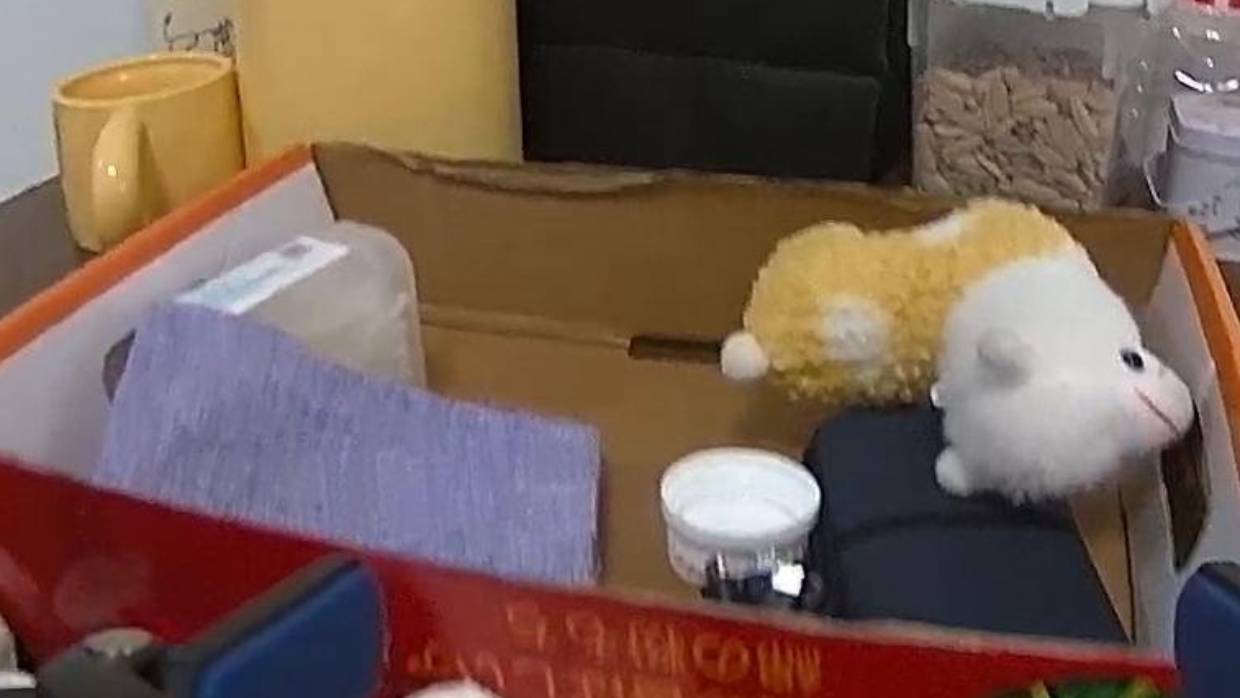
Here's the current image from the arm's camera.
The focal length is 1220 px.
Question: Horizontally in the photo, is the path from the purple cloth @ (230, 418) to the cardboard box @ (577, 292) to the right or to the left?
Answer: right

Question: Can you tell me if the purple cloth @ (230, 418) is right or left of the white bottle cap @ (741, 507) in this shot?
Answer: left

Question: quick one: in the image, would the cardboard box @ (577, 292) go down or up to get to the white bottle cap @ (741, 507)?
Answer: down

